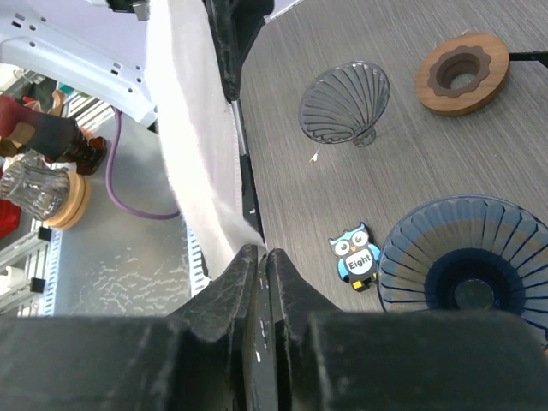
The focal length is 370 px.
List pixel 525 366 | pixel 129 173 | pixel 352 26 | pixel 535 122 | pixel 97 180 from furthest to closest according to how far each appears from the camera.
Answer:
pixel 97 180
pixel 129 173
pixel 352 26
pixel 535 122
pixel 525 366

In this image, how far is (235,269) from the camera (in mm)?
114

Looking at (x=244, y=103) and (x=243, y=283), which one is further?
(x=244, y=103)

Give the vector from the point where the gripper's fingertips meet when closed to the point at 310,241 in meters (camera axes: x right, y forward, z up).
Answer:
(0.051, 0.328, -0.026)

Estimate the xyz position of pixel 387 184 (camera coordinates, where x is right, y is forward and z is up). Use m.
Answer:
(0.138, 0.452, 0.025)

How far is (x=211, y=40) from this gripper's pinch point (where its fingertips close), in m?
0.092

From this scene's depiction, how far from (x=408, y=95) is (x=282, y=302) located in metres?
0.460

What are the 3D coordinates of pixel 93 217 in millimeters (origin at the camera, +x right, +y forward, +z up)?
(-363, 739, -23)

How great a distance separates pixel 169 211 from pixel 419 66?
17.24 inches

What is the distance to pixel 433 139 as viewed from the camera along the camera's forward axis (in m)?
0.443

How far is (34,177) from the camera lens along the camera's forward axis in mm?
695

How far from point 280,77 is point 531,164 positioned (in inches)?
15.21

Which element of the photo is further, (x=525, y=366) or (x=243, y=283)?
(x=243, y=283)

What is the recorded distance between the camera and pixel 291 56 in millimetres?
621

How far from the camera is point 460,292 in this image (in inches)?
10.32

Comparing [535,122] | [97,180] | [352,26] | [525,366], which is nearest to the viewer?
[525,366]

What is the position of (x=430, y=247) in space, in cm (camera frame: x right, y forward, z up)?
(10.2, 24.2, -2.8)

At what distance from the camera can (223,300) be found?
89 mm

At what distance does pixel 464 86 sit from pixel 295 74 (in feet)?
0.847

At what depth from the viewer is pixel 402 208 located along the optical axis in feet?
1.417

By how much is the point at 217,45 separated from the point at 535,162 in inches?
14.42

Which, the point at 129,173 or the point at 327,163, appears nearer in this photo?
the point at 327,163

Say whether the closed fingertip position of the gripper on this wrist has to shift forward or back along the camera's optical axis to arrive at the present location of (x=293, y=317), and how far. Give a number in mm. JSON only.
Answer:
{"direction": "back", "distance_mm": 71}

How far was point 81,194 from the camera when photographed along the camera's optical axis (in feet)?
2.424

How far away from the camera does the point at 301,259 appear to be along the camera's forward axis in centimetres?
47.4

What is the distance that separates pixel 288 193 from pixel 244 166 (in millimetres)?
101

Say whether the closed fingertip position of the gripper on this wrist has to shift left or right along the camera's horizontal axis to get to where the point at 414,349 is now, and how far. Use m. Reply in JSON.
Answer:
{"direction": "right", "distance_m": 0.017}
